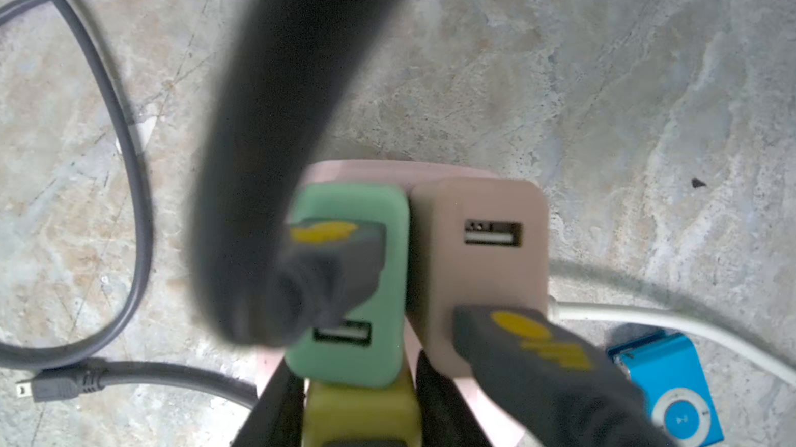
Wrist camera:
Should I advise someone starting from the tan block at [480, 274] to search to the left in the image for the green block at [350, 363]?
yes
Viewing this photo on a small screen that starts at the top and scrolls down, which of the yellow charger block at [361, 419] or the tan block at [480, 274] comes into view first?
the tan block
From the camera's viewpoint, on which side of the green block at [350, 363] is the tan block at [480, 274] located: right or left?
right
